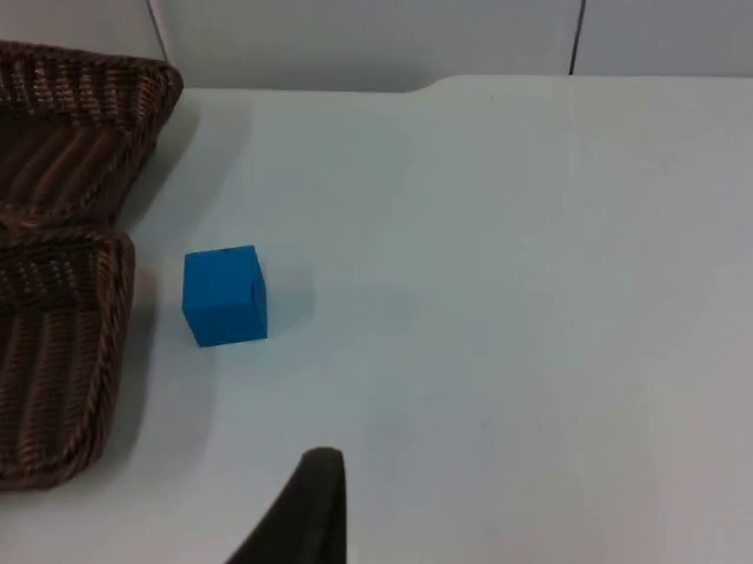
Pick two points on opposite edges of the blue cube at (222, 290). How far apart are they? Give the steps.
Real span ≈ 6.9 cm
Edges: (217, 249), (230, 343)
Span in pixels = √((230 − 217)² + (343 − 249)²) = 95 px
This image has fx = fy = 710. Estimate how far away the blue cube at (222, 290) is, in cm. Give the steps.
Distance from the camera = focal length × real span / span in pixels = 710 × 6.9 / 95 = 51.6 cm
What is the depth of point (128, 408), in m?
0.50
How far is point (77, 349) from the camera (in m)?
0.52
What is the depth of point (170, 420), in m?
0.49
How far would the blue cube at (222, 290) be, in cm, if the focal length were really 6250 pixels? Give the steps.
Distance from the camera = focal length × real span / span in pixels = 6250 × 6.9 / 95 = 453.9 cm
